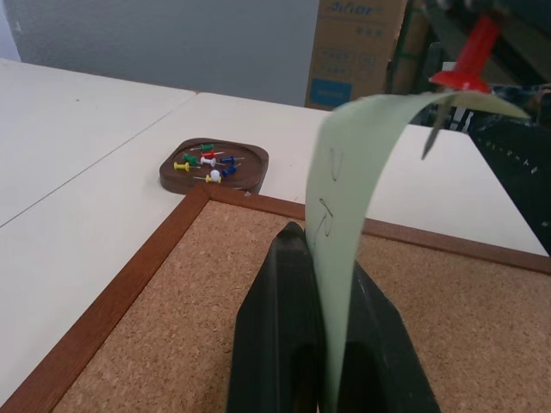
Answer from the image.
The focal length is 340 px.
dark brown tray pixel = <254, 163>
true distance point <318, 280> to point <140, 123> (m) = 0.389
